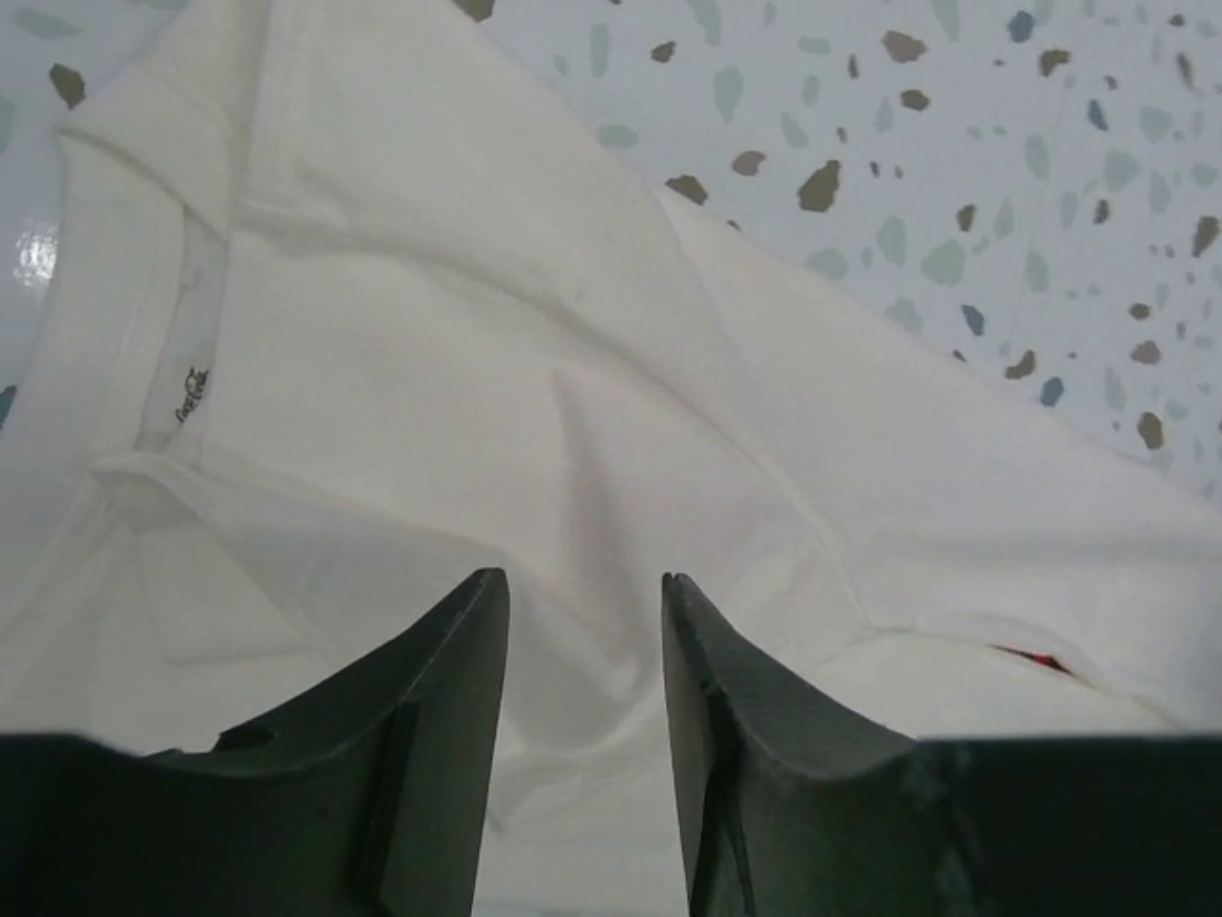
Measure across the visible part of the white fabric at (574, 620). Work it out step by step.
True span: about 24.4 cm
Endpoints: (481, 881), (716, 223)
Apparent span = sqrt((716 - 481)^2 + (881 - 223)^2) = 699 px
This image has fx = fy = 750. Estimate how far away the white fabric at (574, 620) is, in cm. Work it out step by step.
Distance from the camera = focal length * true span / apparent span = 750 * 24.4 / 699 = 26.2 cm
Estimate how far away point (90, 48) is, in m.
0.20
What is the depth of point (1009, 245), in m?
0.32
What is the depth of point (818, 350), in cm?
28.7
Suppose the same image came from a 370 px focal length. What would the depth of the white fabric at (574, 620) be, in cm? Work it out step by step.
Distance from the camera = focal length * true span / apparent span = 370 * 24.4 / 699 = 12.9 cm
